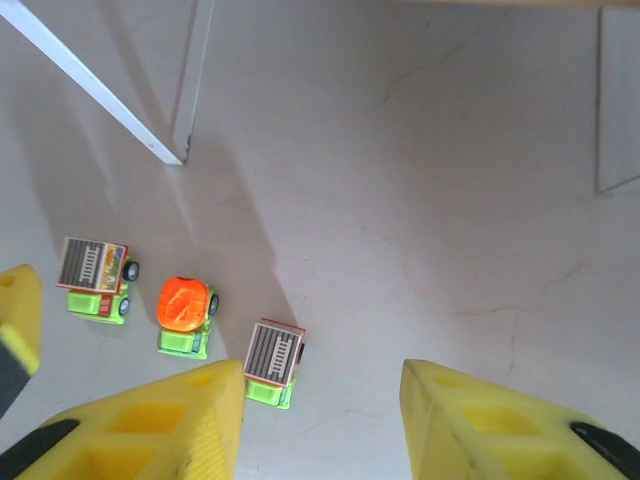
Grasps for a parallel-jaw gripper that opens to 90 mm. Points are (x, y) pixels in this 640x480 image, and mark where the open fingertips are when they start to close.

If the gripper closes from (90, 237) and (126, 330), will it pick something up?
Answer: Yes

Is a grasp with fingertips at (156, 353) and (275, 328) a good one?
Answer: No

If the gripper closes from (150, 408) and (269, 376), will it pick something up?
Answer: No

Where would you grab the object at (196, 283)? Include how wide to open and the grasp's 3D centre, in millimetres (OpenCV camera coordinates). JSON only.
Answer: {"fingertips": [[136, 325], [253, 298]], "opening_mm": 75, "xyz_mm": [-76, 44, 241]}

